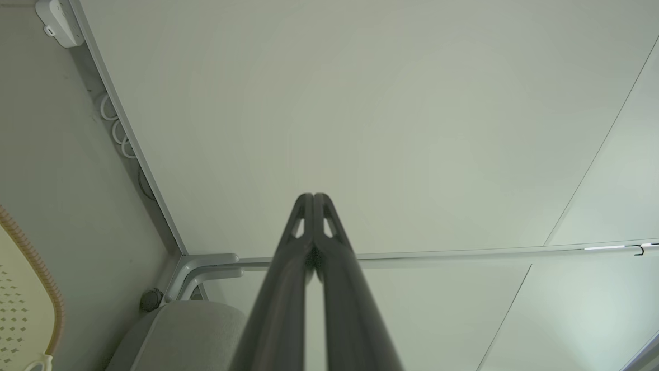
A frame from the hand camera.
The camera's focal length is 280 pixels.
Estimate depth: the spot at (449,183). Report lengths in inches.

29.4 in

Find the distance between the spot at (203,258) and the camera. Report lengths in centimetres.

87.7 cm

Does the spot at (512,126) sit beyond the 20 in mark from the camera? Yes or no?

yes

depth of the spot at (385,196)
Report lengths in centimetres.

76.5 cm

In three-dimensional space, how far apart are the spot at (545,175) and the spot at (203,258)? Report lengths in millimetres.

1027 mm

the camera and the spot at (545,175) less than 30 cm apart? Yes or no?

no

